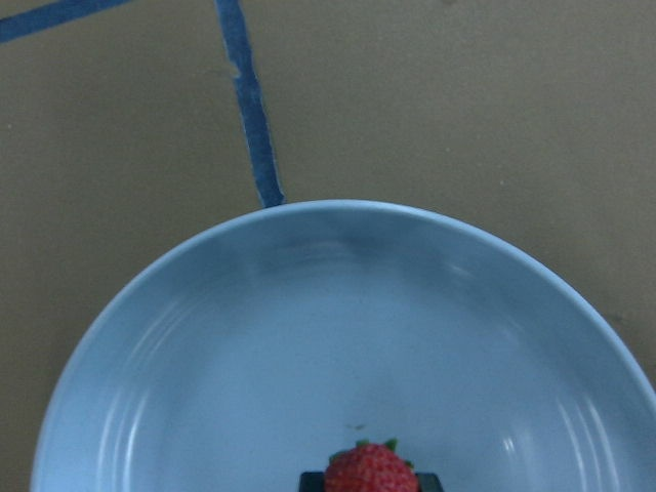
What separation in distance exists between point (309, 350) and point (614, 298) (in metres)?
0.104

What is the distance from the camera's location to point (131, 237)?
0.181 metres

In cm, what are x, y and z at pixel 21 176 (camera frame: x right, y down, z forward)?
(-12.2, -2.7, 18.8)

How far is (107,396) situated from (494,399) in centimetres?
13.1

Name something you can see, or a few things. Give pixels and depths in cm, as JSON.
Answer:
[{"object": "strawberry", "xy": [371, 470], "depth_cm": 13.7}]

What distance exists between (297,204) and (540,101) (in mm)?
93

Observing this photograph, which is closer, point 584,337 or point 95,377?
point 584,337

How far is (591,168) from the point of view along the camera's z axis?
0.527ft

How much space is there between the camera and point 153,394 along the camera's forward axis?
16.9cm

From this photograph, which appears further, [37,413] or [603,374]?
[37,413]

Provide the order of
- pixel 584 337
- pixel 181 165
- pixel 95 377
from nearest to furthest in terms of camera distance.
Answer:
pixel 584 337 → pixel 95 377 → pixel 181 165

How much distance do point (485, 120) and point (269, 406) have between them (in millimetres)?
126

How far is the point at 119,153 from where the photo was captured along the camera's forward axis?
0.600 feet

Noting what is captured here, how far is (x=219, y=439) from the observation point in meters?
0.169

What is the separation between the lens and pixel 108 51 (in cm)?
18.5

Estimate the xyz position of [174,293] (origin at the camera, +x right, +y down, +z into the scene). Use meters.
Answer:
(-0.052, 0.017, 0.159)

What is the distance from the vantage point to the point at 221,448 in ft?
0.553

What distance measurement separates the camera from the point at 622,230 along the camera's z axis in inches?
6.22
